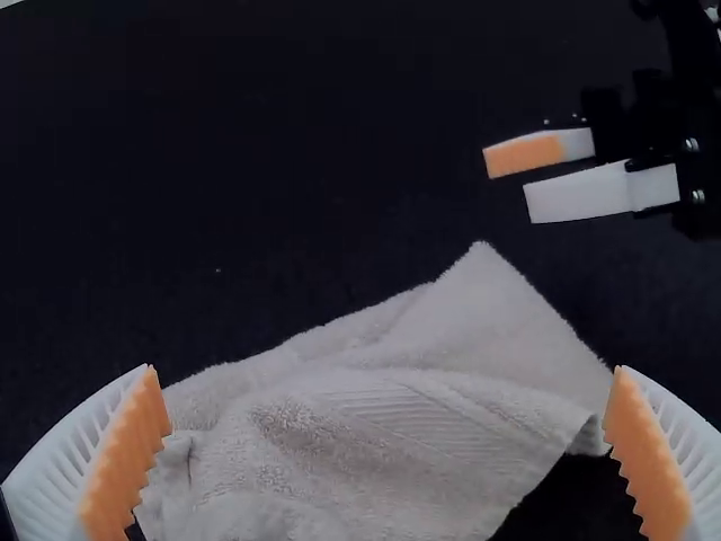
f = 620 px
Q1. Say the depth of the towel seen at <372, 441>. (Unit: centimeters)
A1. About 20.5 cm from the camera.

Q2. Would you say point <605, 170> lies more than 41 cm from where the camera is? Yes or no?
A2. no

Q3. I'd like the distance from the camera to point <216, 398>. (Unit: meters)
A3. The depth is 0.233 m.

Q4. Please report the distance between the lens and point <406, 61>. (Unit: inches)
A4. It's about 19.4 in away.

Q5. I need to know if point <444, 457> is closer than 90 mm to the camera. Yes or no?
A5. no

